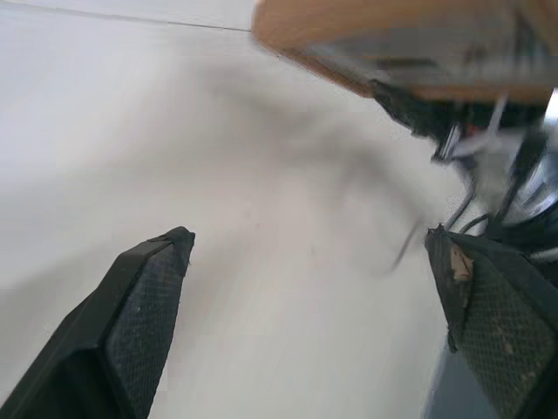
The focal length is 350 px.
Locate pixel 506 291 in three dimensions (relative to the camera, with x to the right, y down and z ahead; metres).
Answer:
(0.045, 0.016, 0.067)

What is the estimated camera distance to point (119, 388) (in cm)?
6.1

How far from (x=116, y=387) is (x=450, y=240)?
0.262ft

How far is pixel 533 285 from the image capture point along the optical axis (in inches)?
2.55

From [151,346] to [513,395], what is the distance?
72 millimetres

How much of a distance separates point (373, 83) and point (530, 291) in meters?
0.187

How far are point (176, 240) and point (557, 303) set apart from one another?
8.4 centimetres

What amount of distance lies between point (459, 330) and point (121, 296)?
0.247 feet

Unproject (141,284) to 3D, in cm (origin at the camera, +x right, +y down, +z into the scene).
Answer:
(-2.8, 1.5, 7.0)

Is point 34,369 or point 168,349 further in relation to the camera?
point 168,349

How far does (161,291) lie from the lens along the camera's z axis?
0.261ft

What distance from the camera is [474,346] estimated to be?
75 millimetres

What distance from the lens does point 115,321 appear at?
60mm

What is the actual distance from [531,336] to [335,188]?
273mm

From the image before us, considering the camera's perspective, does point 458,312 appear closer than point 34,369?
No

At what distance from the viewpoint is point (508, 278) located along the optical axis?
67 millimetres

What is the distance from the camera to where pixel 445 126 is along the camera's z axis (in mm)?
217

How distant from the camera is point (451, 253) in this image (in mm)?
84

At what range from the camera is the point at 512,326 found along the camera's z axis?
6.5cm

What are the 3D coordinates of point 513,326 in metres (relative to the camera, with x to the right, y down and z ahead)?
(0.044, 0.022, 0.064)

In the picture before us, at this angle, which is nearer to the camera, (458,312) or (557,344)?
(557,344)
